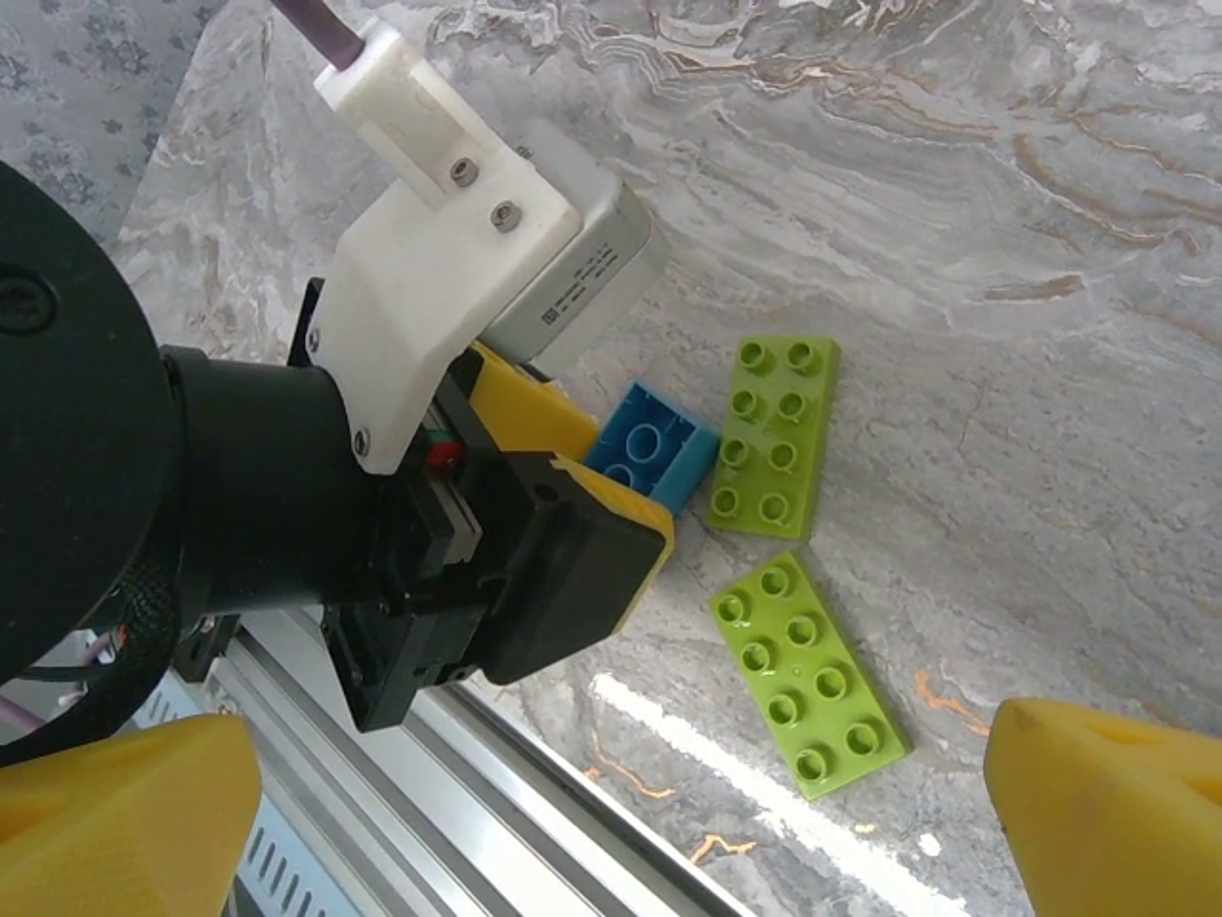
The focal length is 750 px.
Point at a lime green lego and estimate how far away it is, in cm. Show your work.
Pixel: (833, 730)
Opposite edges: (750, 575), (860, 776)
Size in pixels = √((860 − 750)² + (776 − 575)²) = 229 px
Real size ≈ 6.2 cm
Distance = focal length × real size / size in pixels = 750 × 6.2 / 229 = 20.3 cm
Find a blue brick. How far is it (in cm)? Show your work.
Pixel: (655, 447)
Opposite edges: (608, 420), (699, 479)
Size in pixels = √((699 − 608)² + (479 − 420)²) = 108 px
Real size ≈ 3.7 cm
Distance = focal length × real size / size in pixels = 750 × 3.7 / 108 = 25.7 cm
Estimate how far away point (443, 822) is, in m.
0.285
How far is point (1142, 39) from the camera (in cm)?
20.7
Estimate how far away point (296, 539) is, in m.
0.151
